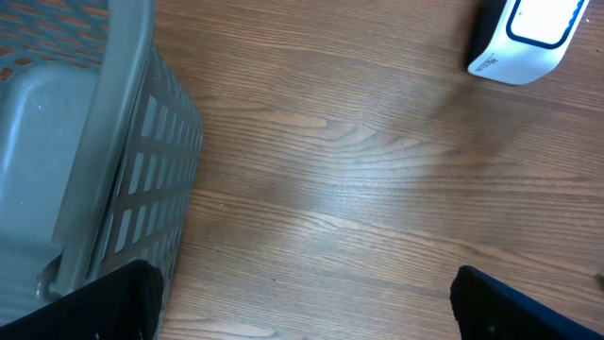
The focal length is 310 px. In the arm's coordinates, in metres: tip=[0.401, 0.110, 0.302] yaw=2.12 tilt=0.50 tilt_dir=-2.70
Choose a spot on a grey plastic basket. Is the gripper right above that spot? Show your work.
Grey plastic basket: pixel (101, 119)
Going straight down, the gripper lands at: (288, 206)
Gap right in the picture ≈ -0.075 m
Gap up in the picture ≈ 0.053 m
Picture right, in the arm's axes = (cos(yaw), sin(yaw)) = (cos(2.12), sin(2.12)) = (-0.522, 0.853)
Picture up, in the arm's axes = (-sin(yaw), cos(yaw)) = (-0.853, -0.522)
Move = gap right · picture right + gap up · picture up = -0.075 · (-0.522, 0.853) + 0.053 · (-0.853, -0.522) = (-0.006, -0.092) m
New position = tip + move = (0.401, 0.110) + (-0.006, -0.092) = (0.395, 0.018) m
Length of the move = √((-0.006)² + (-0.092)²) = 0.092 m
Lined up (within 0.02 m)? 0.092 ≥ 0.02, so no
